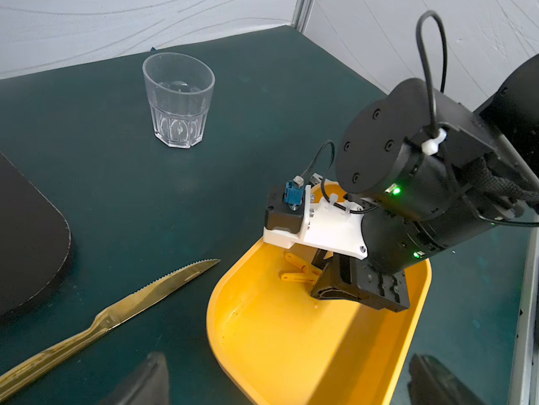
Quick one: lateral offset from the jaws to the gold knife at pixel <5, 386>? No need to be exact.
Approximately 0.21 meters left.
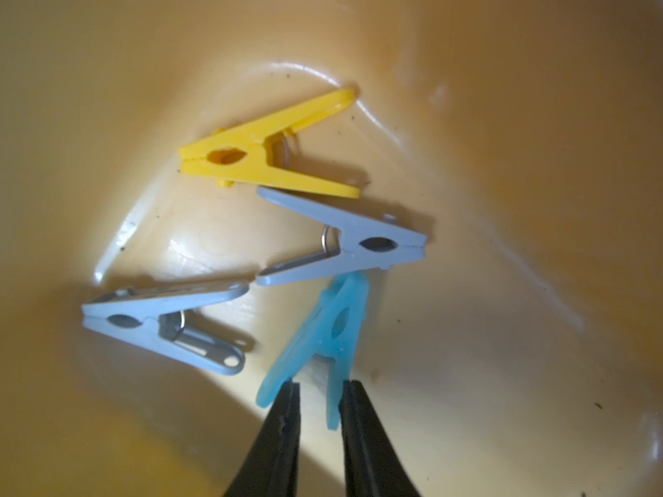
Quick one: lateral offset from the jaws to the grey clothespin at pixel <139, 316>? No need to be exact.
Approximately 0.06 meters left.
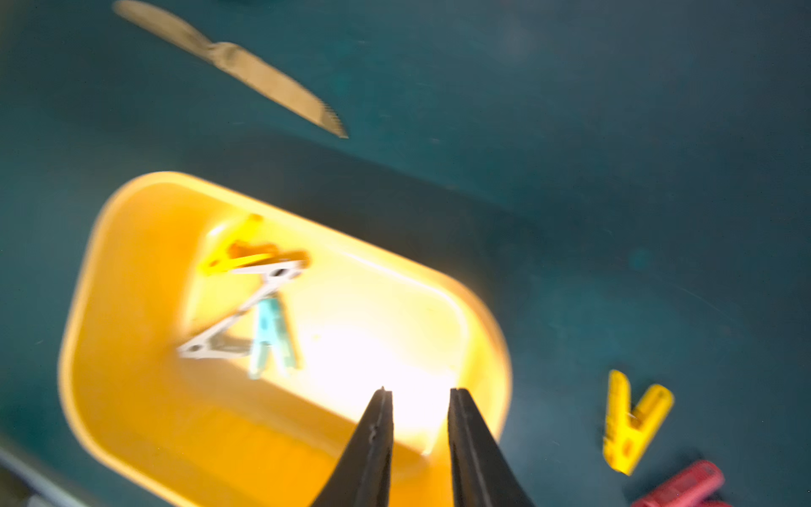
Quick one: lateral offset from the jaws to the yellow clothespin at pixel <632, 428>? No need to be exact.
Approximately 0.14 meters right.
